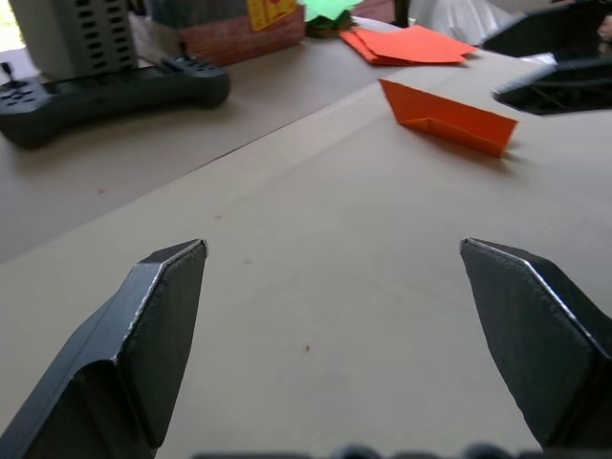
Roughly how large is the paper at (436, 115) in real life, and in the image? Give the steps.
Physical span ≈ 12.1 cm
Edge pixels: (388, 99), (509, 139)
Apparent span = √((509 - 388)² + (139 - 99)²) = 127 px
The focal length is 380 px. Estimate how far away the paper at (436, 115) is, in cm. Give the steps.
Distance from the camera = focal length · physical span / apparent span = 380 · 12.1 / 127 = 36.2 cm
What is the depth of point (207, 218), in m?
0.264
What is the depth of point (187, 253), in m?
0.090
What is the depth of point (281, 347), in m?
0.193
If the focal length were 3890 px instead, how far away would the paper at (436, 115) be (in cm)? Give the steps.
Distance from the camera = focal length · physical span / apparent span = 3890 · 12.1 / 127 = 370.6 cm
